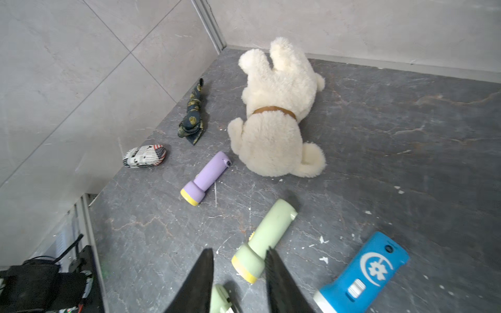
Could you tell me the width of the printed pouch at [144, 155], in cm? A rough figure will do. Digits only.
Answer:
6
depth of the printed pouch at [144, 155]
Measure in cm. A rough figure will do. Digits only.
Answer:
50
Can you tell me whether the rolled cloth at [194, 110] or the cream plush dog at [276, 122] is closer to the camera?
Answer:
cream plush dog
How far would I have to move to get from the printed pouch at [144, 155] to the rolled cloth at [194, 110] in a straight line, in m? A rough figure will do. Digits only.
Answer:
0.18
